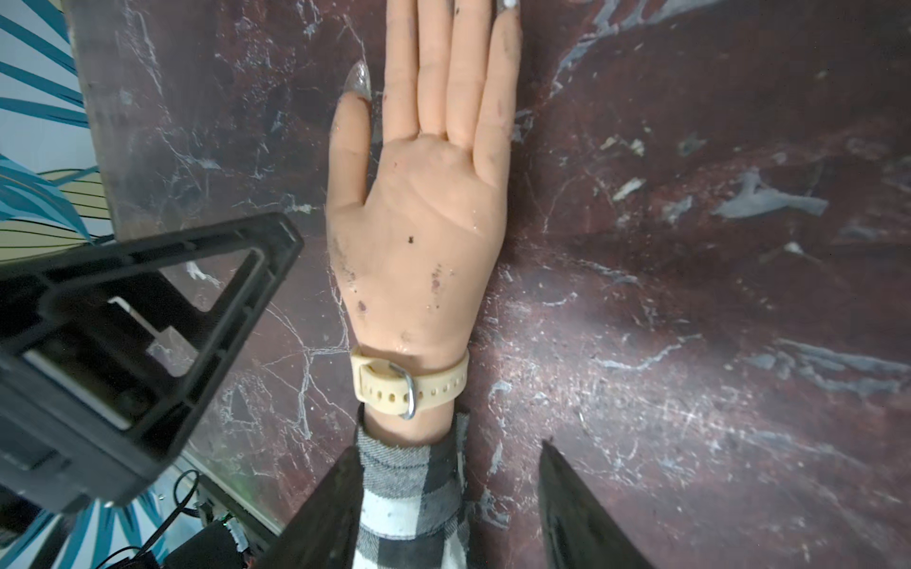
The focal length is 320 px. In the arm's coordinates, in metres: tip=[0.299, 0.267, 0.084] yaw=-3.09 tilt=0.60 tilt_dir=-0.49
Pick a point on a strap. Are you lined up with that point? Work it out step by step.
Strap: pixel (381, 386)
Where the gripper would land if lowered straight down: (526, 366)
Offset right in the picture ≈ -0.048 m
Offset up in the picture ≈ 0.000 m
Picture right, in the arm's axes = (cos(yaw), sin(yaw)) = (cos(-3.09), sin(-3.09)) = (-0.999, -0.052)
Picture up, in the arm's axes = (-sin(yaw), cos(yaw)) = (0.052, -0.999)
Move = offset right × picture right + offset up × picture up = -0.048 × (-0.999, -0.052) + 0.000 × (0.052, -0.999) = (0.048, 0.002) m
New position = tip + move = (0.299, 0.267) + (0.048, 0.002) = (0.347, 0.269) m
Length of the move = √(0.048² + 0.002²) = 0.048 m
Lined up (within 0.02 m)? 0.048 ≥ 0.02, so no
